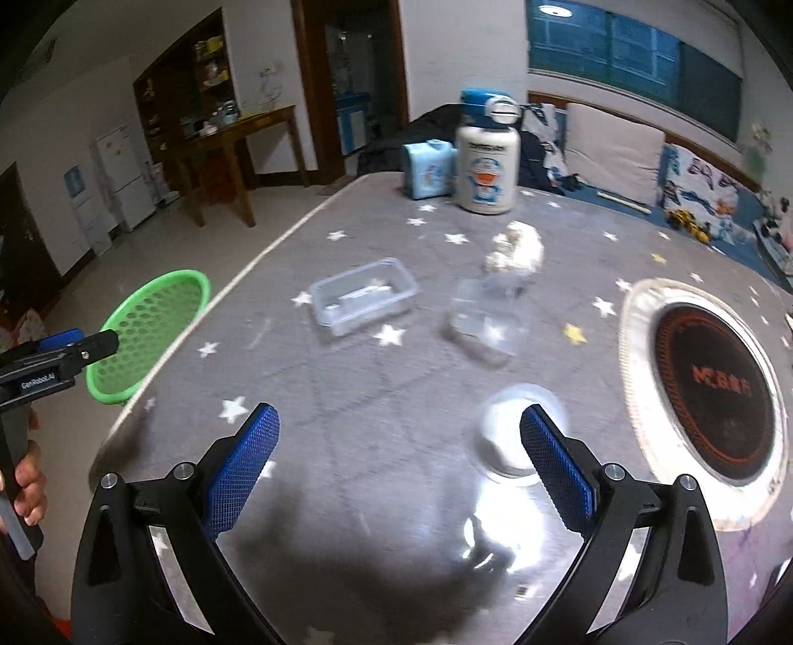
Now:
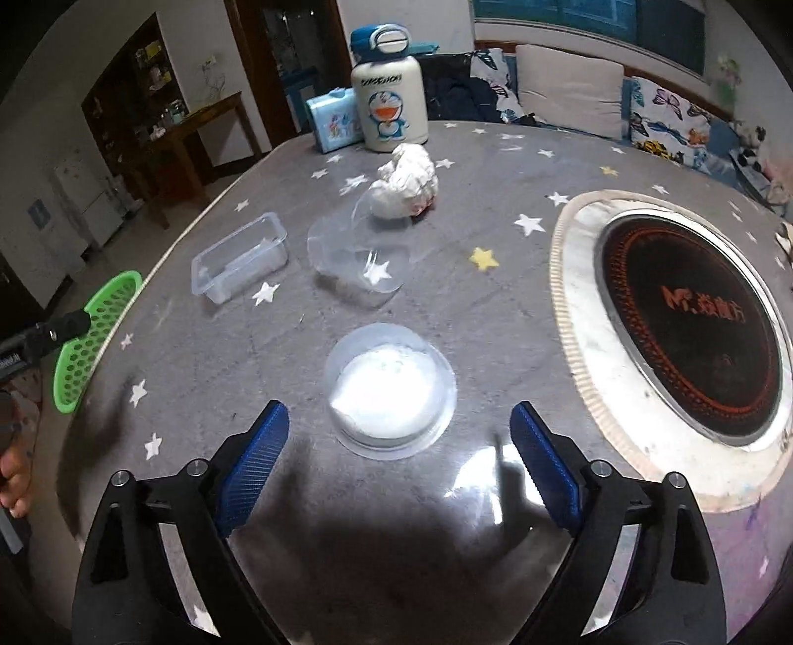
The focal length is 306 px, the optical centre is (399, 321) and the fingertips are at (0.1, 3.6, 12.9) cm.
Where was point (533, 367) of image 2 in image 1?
[611, 422]
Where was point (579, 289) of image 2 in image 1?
[638, 364]
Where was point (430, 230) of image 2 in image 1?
[532, 303]
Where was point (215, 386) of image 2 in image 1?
[346, 418]
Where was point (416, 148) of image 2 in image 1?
[531, 230]
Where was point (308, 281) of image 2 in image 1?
[433, 332]
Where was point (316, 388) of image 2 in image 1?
[457, 429]
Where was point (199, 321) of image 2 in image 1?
[313, 349]
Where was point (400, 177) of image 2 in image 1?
[520, 256]
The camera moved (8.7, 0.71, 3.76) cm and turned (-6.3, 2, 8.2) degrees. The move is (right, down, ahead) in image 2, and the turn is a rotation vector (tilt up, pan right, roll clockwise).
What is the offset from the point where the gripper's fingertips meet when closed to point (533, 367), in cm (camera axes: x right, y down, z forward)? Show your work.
In image 1: (611, 422)
Lens distortion: too large to triangulate
Depth by eye ≈ 15.3 cm
Right of the camera ≈ 7.2 cm
Down from the camera ≈ 2.5 cm
From the fingertips = (right, down, depth) - fingertips = (7.2, 2.5, 15.3) - (0.1, 3.6, 12.9) = (7.1, -1.1, 2.4) cm
Between the fingers? no
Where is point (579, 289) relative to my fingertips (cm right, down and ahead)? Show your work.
In image 1: (638, 364)
Lens distortion: too large to triangulate
Depth by eye ≈ 18.1 cm
Right of the camera ≈ 12.2 cm
Down from the camera ≈ -2.2 cm
From the fingertips = (right, down, depth) - fingertips = (12.2, -2.2, 18.1) - (0.1, 3.6, 12.9) = (12.1, -5.8, 5.2) cm
Between the fingers? no
